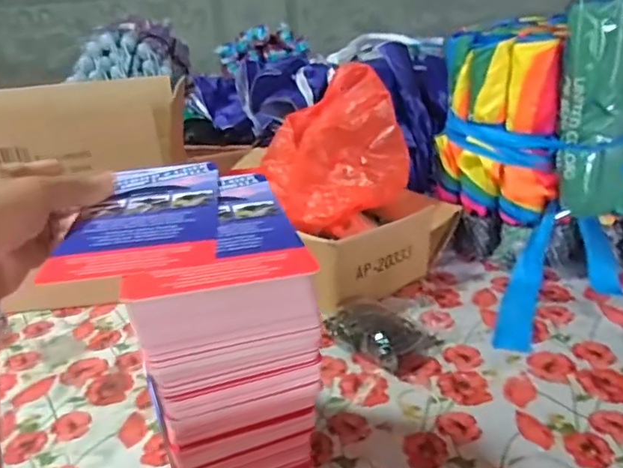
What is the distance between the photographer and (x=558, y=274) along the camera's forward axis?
2.425 ft

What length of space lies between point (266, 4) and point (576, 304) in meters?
2.416

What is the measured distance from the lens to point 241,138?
1082 mm

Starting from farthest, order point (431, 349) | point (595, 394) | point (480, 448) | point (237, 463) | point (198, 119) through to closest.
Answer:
point (198, 119) > point (431, 349) > point (595, 394) > point (480, 448) > point (237, 463)

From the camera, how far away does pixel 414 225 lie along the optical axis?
2.302 ft

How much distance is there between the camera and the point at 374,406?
1.731 ft

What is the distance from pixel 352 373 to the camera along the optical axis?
577 millimetres

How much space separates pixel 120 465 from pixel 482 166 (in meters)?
0.543

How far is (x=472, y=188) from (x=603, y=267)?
19.1 cm

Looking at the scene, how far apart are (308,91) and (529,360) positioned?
0.662 metres

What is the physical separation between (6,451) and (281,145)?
502mm

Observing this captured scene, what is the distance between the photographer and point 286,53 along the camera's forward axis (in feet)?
4.336

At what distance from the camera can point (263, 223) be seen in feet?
1.053

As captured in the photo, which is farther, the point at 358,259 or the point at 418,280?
the point at 418,280

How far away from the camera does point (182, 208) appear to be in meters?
0.343

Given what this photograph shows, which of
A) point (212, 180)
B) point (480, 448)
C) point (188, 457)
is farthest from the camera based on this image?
point (480, 448)

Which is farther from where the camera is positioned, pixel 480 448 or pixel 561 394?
pixel 561 394

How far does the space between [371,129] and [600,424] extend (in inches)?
16.50

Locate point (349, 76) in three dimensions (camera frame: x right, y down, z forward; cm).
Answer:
(5.1, -21.4, 75.4)

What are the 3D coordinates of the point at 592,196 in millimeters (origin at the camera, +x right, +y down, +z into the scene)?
(330, -44, 671)

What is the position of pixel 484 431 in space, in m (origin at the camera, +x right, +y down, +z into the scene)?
(0.152, 0.173, 0.495)

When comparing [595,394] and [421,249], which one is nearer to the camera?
[595,394]

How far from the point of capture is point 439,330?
2.053 feet
